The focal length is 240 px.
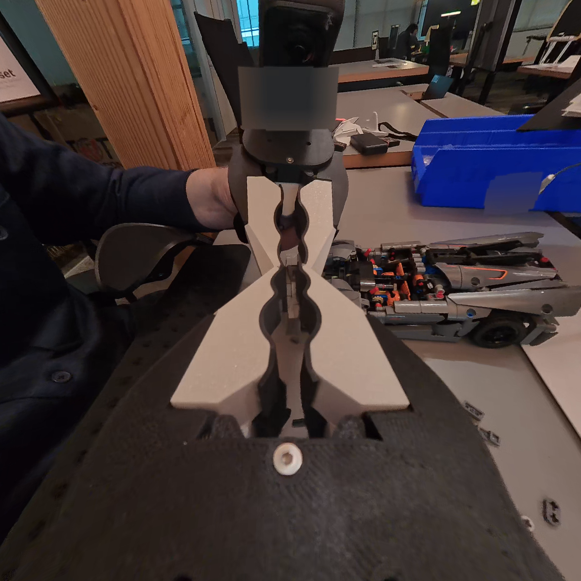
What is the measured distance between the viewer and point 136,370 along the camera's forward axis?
0.252 metres

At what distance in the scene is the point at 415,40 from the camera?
3907 millimetres

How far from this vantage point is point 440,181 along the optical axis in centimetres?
42.8

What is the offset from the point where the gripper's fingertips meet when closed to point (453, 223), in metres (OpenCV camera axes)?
(0.281, -0.102, 0.270)

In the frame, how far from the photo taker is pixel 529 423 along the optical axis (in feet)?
0.671

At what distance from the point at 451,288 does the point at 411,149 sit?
20.44 inches

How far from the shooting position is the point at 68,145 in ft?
7.212

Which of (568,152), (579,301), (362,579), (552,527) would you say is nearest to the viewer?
(362,579)

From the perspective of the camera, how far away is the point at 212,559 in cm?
3.8

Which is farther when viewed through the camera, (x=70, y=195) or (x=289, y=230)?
(x=70, y=195)

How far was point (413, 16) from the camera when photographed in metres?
4.826

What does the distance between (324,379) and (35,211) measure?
1.325 ft

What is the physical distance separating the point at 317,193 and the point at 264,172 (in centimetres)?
4.7

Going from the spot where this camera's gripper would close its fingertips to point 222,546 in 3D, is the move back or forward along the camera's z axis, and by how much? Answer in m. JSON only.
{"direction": "back", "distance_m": 0.113}

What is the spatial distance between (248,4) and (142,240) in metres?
6.916

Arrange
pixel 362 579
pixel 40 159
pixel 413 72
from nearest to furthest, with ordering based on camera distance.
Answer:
pixel 362 579, pixel 40 159, pixel 413 72

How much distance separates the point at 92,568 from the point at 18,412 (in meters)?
0.253

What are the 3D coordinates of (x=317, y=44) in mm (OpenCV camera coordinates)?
(15, -139, 137)

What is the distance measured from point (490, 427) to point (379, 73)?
1825 millimetres

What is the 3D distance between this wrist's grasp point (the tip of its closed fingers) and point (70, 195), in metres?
0.332

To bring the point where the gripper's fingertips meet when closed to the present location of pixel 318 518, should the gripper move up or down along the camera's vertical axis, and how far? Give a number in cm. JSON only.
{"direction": "down", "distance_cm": 5.4}

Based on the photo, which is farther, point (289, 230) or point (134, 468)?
point (289, 230)

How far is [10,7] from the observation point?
195.2cm

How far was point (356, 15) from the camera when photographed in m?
4.920

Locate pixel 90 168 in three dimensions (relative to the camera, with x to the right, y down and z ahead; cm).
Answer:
(-26.3, -16.1, 32.1)

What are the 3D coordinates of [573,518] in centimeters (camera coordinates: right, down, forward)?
(19.0, 15.3, 16.4)

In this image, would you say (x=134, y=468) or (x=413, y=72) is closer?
(x=134, y=468)
